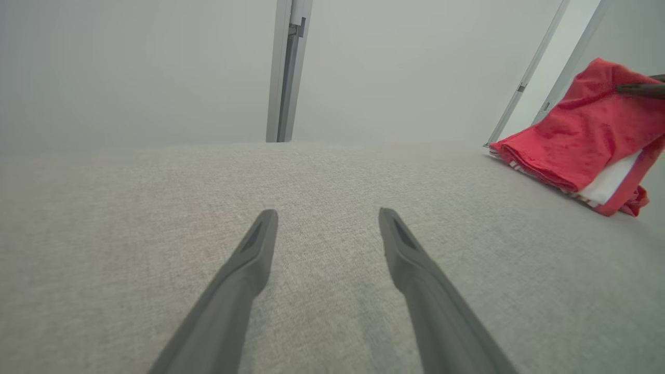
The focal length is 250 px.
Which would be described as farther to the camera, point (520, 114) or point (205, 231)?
point (520, 114)

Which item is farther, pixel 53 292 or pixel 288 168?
pixel 288 168

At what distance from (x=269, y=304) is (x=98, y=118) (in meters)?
0.487

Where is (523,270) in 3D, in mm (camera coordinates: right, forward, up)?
(127, 166, -47)

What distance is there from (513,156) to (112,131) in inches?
25.73

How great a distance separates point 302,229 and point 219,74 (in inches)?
17.11

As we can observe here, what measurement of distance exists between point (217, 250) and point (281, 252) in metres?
0.034

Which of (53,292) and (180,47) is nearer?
(53,292)

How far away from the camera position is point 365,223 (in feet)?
0.576

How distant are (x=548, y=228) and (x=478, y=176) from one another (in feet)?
0.332

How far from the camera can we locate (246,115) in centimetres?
52.2

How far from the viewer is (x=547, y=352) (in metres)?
0.122

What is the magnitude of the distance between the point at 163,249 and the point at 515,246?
9.22 inches

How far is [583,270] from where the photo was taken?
0.180 metres

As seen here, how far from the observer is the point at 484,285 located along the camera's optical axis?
0.485ft

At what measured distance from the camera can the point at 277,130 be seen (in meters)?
0.584

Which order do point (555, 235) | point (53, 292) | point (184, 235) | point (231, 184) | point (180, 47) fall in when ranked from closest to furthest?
point (53, 292) < point (184, 235) < point (231, 184) < point (555, 235) < point (180, 47)

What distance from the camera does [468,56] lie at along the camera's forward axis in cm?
75.9

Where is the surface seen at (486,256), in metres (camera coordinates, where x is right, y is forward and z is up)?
(0.105, 0.172, -0.039)

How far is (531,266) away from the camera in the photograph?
0.171m

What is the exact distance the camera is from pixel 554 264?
179 millimetres

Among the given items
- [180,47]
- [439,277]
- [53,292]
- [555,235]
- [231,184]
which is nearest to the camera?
[439,277]

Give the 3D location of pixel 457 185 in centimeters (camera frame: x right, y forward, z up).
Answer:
(13.4, 27.3, 1.5)
